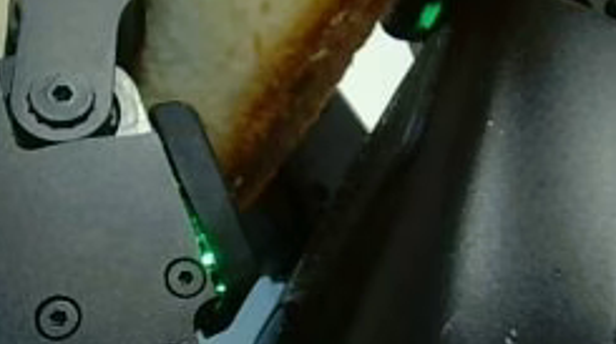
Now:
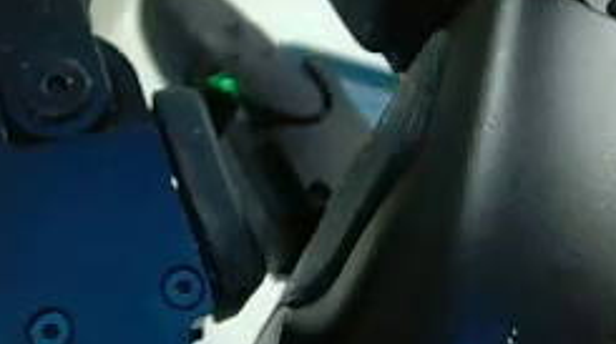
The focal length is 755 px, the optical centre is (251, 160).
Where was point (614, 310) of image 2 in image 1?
on the gripper
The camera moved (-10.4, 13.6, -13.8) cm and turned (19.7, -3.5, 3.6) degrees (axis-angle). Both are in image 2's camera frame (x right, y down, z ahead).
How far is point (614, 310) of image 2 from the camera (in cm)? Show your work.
In image 1: it moves with the camera, so can't triangulate
Depth by eye ≈ 6.0 cm
